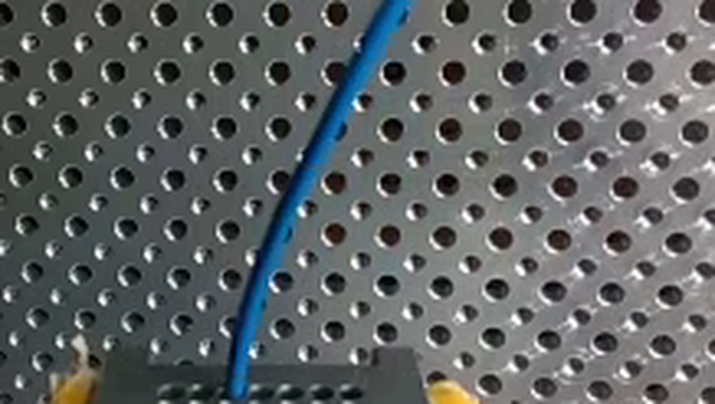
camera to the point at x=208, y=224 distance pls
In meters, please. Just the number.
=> 0.370
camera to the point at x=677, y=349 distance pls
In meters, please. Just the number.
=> 0.377
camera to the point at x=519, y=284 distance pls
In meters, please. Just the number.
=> 0.372
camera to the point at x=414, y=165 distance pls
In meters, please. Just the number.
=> 0.360
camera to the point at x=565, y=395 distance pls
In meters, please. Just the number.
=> 0.386
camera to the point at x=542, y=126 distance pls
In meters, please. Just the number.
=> 0.353
